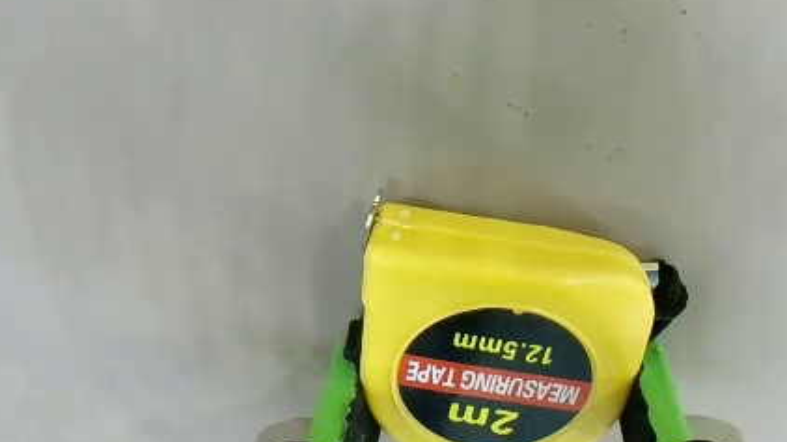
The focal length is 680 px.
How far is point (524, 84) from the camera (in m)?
0.131
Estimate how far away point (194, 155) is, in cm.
13.6
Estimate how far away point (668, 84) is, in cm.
13.2
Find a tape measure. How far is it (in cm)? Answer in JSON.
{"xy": [506, 329], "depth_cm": 11.7}
